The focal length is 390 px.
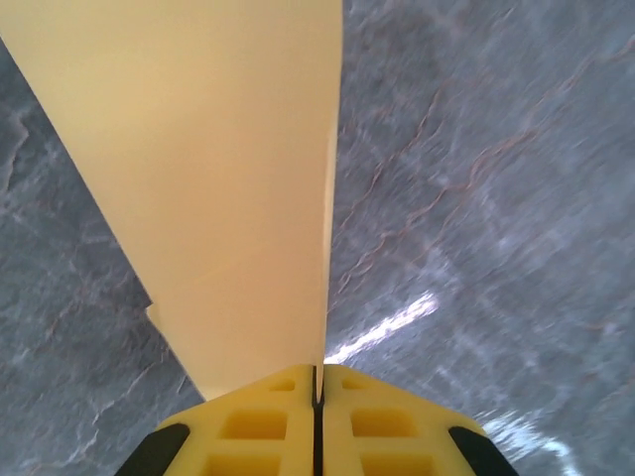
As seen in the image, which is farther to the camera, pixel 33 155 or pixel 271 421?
pixel 33 155

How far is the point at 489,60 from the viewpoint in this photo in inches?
4.87

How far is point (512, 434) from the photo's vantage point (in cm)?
14.2

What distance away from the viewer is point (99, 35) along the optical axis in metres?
0.097

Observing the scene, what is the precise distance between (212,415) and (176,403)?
0.055 m

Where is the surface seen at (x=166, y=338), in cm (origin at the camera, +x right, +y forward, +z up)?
(-4.2, 11.0, -2.8)

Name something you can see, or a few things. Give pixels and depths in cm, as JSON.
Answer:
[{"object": "paper plane", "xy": [219, 189], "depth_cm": 10.8}]

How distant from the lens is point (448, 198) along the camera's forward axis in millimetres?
126

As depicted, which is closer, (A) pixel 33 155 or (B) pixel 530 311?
(A) pixel 33 155

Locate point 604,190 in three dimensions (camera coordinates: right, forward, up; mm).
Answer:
(105, 140, 17)

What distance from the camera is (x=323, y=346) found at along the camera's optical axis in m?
0.121

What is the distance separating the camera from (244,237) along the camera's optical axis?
112 mm

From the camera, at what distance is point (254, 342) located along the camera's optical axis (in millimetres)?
116

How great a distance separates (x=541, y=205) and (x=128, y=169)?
13.2 cm

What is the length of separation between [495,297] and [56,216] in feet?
0.448

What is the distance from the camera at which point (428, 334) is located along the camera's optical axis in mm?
129

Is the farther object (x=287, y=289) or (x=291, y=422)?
(x=287, y=289)

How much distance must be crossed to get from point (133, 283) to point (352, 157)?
72 millimetres
